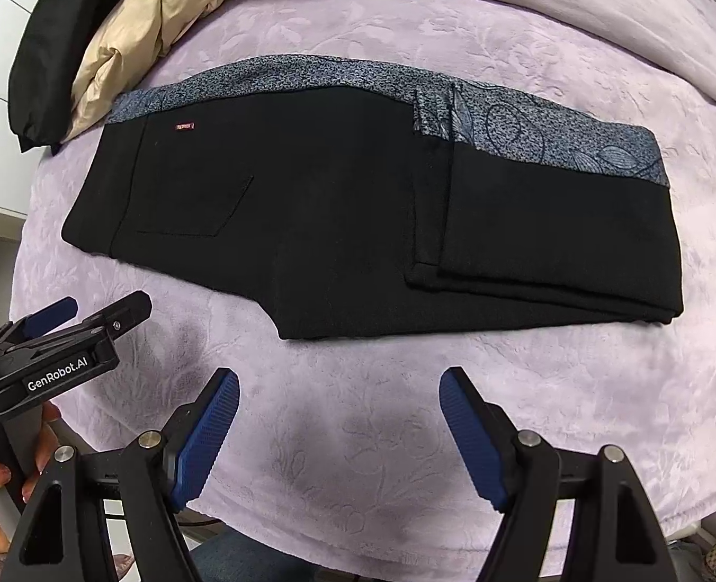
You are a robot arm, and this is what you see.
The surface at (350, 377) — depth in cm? 22 centimeters
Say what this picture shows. A pair of black trousers with a blue-grey patterned strip lies folded on a pale lilac cover in front of a gripper.
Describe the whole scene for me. Black trousers with a patterned blue-grey strip are laid out on a soft lilac cover, with one end folded over. Cream and black garments sit at the top left. Black gripper jaws with blue pads reach in from the bottom, and another gripper is visible at the left near someone's fingers.
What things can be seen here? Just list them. Black trousers, lilac bedspread, cream and black garments, grippers, part of a hand
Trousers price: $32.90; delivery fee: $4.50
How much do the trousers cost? $32.90
